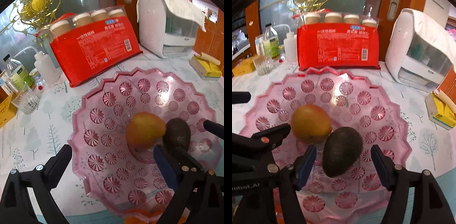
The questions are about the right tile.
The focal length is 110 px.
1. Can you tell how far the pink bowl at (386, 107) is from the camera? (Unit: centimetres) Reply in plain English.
The camera is separated from the pink bowl at (386, 107) by 18.4 cm.
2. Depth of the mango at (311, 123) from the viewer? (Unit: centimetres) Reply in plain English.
In camera coordinates, the mango at (311, 123) has a depth of 14.3 cm.
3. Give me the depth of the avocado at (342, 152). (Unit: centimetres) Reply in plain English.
Seen from the camera, the avocado at (342, 152) lies at a depth of 12.9 cm.
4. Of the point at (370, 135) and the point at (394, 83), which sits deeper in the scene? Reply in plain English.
Comparing the point at (394, 83) and the point at (370, 135), the more distant object is the point at (394, 83).
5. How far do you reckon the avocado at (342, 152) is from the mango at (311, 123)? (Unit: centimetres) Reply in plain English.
The actual distance between the avocado at (342, 152) and the mango at (311, 123) is close to 5.8 cm.
